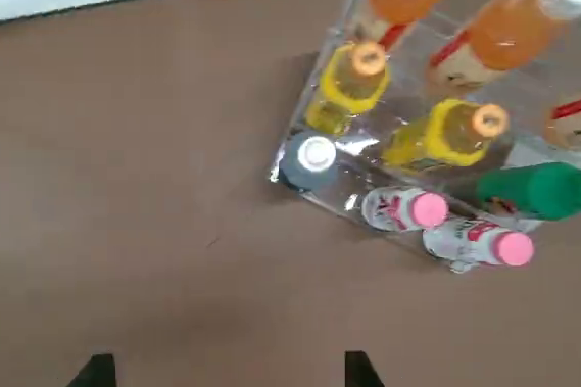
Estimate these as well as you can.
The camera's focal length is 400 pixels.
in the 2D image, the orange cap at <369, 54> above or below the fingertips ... above
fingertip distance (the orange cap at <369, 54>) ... 28.6 cm
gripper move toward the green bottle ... right 31.9 cm, up 5.0 cm and forward 27.7 cm
